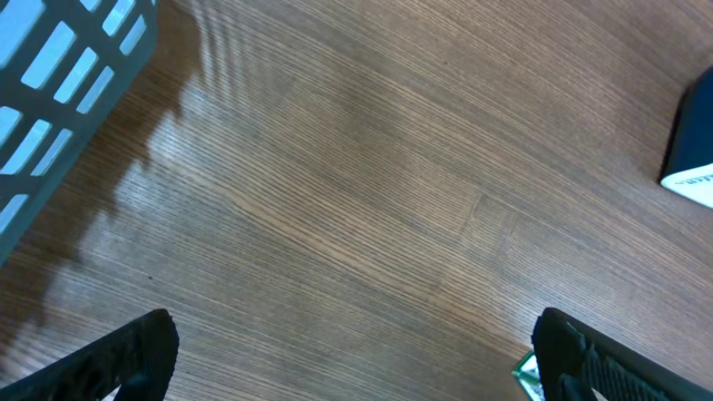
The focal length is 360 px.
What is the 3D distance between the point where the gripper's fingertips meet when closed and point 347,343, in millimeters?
169

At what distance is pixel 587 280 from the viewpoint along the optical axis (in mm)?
297

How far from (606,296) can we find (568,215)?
0.253 feet

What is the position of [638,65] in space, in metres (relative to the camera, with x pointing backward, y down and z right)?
(-0.321, -0.122, 0.251)

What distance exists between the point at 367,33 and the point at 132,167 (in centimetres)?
18.5

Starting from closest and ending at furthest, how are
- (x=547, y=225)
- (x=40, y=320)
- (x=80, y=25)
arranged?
(x=80, y=25) → (x=40, y=320) → (x=547, y=225)

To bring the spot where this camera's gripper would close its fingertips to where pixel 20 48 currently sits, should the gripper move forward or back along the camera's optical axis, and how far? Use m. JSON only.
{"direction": "forward", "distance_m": 0.026}

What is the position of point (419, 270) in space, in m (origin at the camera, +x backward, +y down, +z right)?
(-0.265, 0.050, 0.044)

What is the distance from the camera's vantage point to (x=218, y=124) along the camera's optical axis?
9.45 inches

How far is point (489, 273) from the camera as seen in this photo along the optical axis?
0.28m

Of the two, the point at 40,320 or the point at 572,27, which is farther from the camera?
the point at 572,27

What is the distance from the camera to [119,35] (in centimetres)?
17.7

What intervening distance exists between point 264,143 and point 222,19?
89 mm

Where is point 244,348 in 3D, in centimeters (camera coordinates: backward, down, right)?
(-23.6, 9.6, -7.5)

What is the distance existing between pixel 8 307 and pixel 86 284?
0.135ft

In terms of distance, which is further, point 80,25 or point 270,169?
point 270,169

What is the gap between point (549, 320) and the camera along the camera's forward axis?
8.9cm

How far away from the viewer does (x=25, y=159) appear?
16.0cm

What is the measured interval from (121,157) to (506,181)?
0.27 m

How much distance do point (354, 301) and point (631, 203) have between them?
25.6cm

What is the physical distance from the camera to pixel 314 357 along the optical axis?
24.6 cm

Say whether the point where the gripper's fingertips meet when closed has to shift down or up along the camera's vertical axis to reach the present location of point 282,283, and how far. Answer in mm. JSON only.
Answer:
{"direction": "down", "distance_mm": 22}

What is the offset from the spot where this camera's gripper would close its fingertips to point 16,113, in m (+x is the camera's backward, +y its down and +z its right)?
(-0.041, -0.067, -0.129)

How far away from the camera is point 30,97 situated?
0.14 m

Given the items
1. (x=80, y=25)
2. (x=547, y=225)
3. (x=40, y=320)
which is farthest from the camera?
(x=547, y=225)

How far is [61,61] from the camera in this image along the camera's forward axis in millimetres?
146

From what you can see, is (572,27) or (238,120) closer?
(238,120)
